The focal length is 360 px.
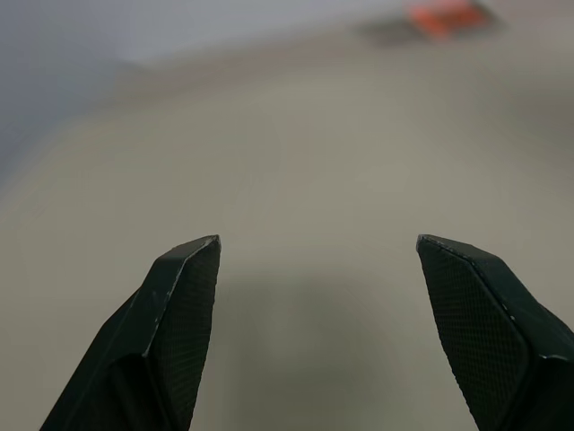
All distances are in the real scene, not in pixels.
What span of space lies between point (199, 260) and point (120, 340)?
27 mm

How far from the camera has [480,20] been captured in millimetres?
414

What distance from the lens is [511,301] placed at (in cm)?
6.5

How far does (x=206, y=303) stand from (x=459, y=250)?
62 millimetres

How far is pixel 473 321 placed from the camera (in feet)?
0.237

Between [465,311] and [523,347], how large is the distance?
0.016 m

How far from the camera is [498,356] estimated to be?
0.211 feet

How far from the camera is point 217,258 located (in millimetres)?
100

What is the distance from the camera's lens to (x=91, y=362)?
0.193 feet

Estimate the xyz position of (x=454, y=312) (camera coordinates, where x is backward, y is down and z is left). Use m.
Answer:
(-0.080, 0.022, -0.038)

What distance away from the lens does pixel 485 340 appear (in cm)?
6.8

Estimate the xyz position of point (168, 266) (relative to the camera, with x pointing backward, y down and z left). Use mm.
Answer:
(-74, 10, 25)

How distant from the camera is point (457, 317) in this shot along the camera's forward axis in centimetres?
7.9

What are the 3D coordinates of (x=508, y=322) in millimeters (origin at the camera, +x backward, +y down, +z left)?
(-62, 19, -39)

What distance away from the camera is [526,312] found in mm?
63
